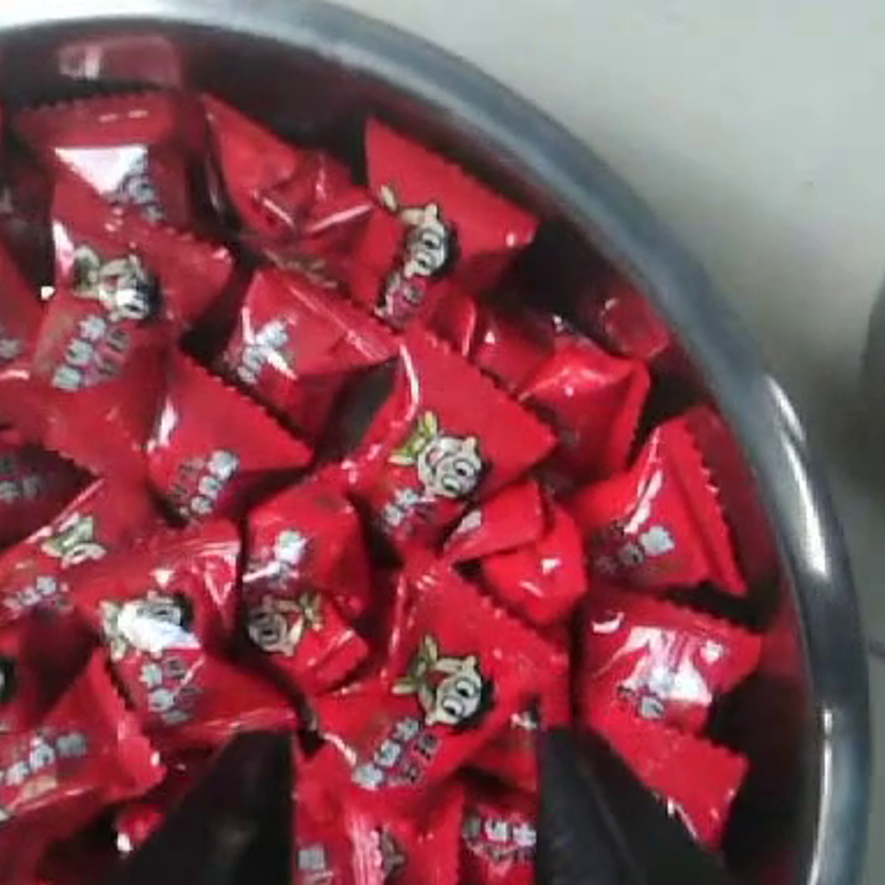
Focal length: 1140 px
tip-to-steel bowl located at (303,63) offset	1.6 cm left, then 7.4 cm up, then 7.7 cm forward
fingertip plane to the red candy located at (659,659)	6.2 cm
the red candy located at (659,659) side-to-side offset relative to the gripper	4.0 cm right
